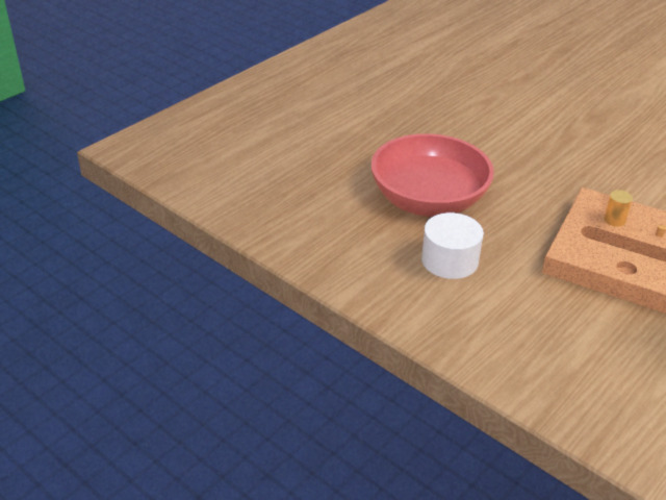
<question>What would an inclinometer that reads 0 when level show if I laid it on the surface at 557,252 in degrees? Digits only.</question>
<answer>1</answer>
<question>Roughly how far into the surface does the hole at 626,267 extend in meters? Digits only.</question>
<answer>0.006</answer>
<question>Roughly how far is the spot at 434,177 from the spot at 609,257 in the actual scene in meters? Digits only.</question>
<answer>0.176</answer>
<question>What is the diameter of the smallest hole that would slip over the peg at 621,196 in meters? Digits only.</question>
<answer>0.018</answer>
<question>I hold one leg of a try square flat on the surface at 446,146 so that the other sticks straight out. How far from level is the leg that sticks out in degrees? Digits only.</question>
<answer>19</answer>
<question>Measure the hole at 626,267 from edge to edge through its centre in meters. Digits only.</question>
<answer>0.016</answer>
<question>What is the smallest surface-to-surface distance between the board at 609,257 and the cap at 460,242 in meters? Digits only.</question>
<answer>0.050</answer>
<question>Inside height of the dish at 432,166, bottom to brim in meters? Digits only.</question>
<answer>0.017</answer>
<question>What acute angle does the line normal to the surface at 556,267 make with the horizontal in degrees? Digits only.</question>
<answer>0</answer>
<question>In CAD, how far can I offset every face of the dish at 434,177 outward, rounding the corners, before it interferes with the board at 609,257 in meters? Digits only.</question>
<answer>0.070</answer>
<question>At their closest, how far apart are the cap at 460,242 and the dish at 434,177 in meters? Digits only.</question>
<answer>0.024</answer>
